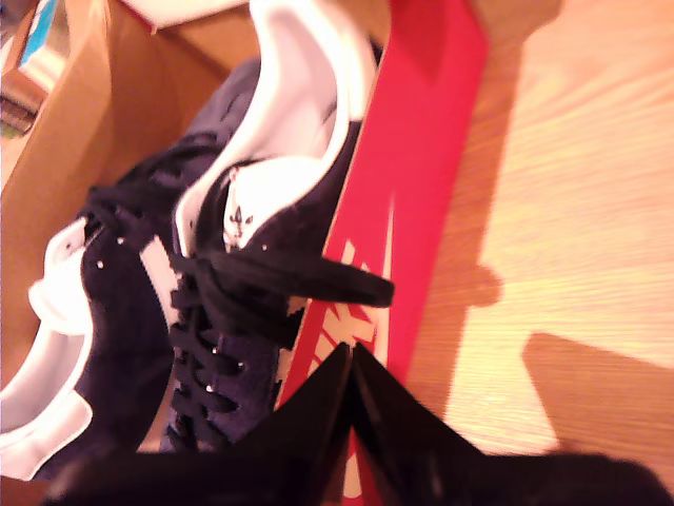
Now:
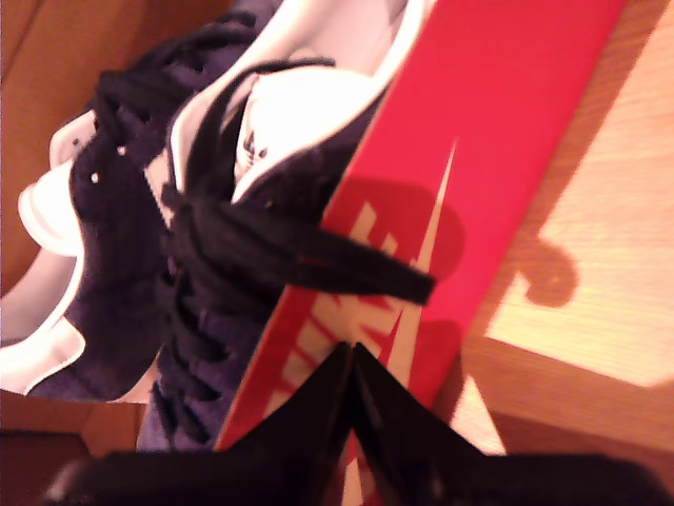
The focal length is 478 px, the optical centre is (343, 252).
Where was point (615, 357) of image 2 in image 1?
[465, 365]
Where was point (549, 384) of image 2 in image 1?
[427, 392]
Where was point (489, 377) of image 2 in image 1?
hidden
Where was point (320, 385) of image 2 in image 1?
on the gripper
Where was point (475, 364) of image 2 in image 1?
hidden
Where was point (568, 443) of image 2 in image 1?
hidden
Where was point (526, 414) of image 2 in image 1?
hidden
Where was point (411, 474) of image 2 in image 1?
on the gripper
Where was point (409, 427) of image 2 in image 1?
on the gripper
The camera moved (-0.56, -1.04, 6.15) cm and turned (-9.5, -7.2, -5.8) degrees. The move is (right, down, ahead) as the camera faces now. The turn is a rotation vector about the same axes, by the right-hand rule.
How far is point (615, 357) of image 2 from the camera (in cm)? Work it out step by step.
Same point in image 1: (465, 365)
Lens distortion: small
With the camera's turn undone = (465, 365) rotated by (9.5, 7.2, 5.8) degrees = (519, 301)
Disparity in x = 519 − 615 = -96 px
Pixels from centre = 519 − 343 = 176 px
Depth = (focal length × move right − pixels from centre × move ahead) / disparity = (478 × (-0.56) − 176 × 6.15) / (-96) = (-267.68 − 1082.4) / (-96) = -1350.08 / (-96) = 14.1 cm
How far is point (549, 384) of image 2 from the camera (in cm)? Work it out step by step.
Same point in image 1: (427, 392)
Lens distortion: small
With the camera's turn undone = (427, 392) rotated by (9.5, 7.2, 5.8) degrees = (476, 323)
Disparity in x = 476 − 549 = -73 px
Pixels from centre = 476 − 343 = 133 px
Depth = (focal length × move right − pixels from centre × move ahead) / disparity = (478 × (-0.56) − 133 × 6.15) / (-73) = (-267.68 − 817.95) / (-73) = -1085.63 / (-73) = 14.9 cm
